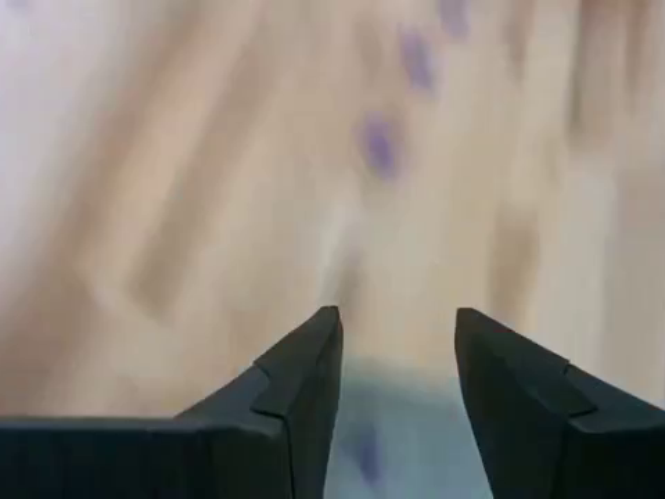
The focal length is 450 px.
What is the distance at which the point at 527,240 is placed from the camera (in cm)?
29.2

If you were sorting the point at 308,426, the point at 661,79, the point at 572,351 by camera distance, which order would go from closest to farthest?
1. the point at 308,426
2. the point at 572,351
3. the point at 661,79

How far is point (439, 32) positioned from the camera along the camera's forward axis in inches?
13.21

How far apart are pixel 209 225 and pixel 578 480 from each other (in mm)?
241

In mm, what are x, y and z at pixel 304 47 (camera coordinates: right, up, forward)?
(-19, 141, 315)

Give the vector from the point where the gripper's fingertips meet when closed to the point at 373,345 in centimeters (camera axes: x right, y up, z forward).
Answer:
(0.6, -3.6, 15.1)

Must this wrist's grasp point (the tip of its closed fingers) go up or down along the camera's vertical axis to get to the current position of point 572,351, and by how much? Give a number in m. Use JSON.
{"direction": "down", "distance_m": 0.045}

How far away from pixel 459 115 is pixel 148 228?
0.715 ft

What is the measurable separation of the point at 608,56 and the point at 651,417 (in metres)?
0.394

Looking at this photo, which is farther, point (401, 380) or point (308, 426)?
point (401, 380)

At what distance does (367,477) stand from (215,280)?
135mm

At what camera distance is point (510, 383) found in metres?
0.073

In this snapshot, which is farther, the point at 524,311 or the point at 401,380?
the point at 524,311

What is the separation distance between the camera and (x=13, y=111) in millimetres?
275

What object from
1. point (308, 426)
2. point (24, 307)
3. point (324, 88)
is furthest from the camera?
point (324, 88)

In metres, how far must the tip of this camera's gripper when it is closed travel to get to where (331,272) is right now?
0.162

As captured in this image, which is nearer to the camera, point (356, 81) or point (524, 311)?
point (524, 311)

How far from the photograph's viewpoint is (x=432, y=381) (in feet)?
0.843

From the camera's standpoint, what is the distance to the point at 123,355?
24.2 centimetres

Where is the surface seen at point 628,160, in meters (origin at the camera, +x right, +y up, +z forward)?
(0.224, 0.068, 0.323)

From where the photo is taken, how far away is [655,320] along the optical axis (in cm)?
28.7

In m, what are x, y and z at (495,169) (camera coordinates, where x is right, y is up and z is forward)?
(0.113, 0.055, 0.305)

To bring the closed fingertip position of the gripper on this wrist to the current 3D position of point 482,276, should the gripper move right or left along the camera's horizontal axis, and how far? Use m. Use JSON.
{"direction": "right", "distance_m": 0.078}

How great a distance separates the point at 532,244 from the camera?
0.292 metres

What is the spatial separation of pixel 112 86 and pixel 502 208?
26.2cm

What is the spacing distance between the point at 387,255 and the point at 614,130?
0.697 feet

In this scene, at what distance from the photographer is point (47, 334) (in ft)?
0.789
